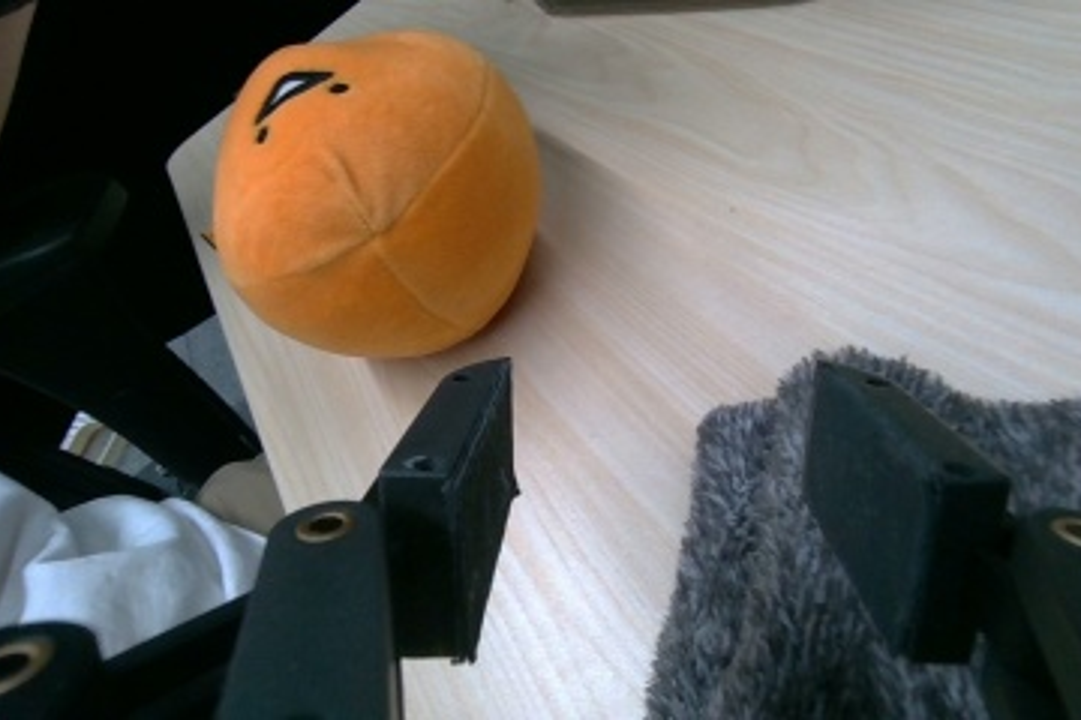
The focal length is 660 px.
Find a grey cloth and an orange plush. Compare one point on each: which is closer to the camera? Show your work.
Grey cloth: at (773, 652), depth ≈ 11.6 cm
Orange plush: at (379, 187), depth ≈ 19.0 cm
Depths: 11.6 < 19.0
Answer: grey cloth
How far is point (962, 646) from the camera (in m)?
0.072
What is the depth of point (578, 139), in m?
0.312
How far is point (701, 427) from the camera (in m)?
0.179
